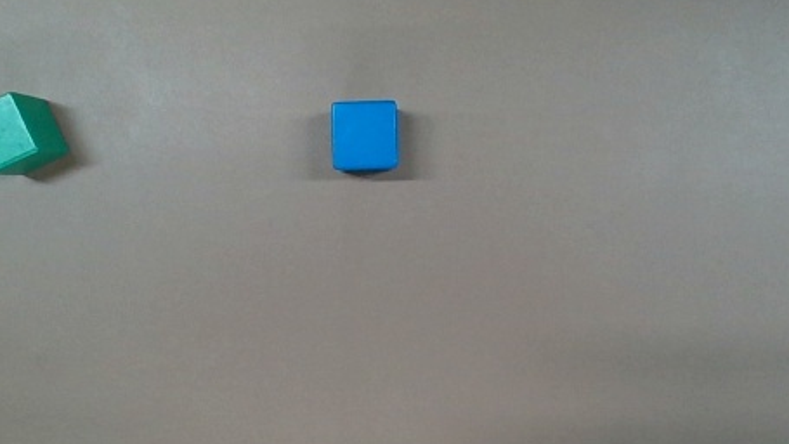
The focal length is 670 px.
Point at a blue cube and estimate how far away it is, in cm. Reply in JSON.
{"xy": [363, 124], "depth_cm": 49.7}
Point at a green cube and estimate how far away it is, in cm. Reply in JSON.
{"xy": [16, 136], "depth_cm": 52.0}
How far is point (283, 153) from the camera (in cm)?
55.9
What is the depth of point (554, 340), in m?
0.575
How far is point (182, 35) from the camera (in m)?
0.545
